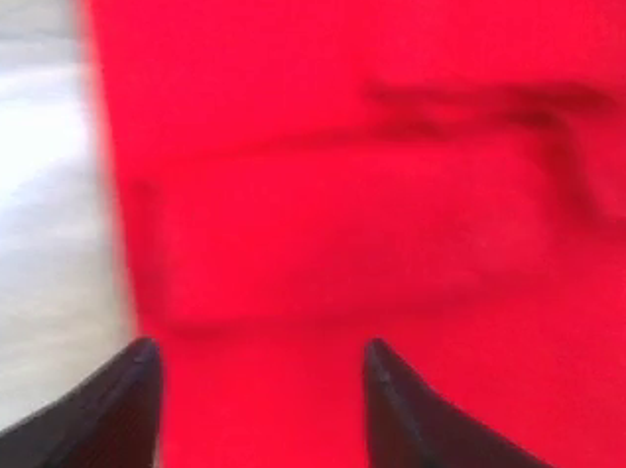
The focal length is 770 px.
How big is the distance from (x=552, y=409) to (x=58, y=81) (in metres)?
0.192

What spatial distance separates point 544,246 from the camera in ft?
0.817

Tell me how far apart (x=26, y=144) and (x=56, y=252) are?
0.111 feet

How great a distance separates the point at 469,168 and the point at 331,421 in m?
0.092

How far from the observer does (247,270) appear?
229 mm

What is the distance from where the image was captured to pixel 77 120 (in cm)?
23.4

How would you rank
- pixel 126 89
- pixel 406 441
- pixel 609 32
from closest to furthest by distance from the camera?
1. pixel 406 441
2. pixel 126 89
3. pixel 609 32

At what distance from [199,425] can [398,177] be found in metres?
0.099

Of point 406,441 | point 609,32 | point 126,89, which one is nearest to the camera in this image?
point 406,441

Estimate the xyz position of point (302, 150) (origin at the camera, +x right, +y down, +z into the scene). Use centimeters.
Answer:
(-0.3, -2.6, 23.8)

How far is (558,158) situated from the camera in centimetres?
24.9

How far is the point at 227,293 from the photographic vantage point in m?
0.228

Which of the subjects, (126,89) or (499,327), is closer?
(126,89)

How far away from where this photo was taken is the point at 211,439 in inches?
9.45

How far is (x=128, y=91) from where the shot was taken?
0.233 m

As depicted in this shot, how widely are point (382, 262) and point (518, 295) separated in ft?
0.180

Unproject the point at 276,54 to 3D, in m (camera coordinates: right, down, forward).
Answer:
(-0.011, -0.055, 0.237)

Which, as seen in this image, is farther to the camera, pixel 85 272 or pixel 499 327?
pixel 499 327

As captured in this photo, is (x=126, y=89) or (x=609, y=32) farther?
(x=609, y=32)

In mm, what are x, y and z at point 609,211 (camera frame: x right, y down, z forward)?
(94, -7, 247)

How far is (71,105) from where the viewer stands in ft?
0.764

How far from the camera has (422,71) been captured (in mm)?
242

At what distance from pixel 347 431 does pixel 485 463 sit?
16.9 cm
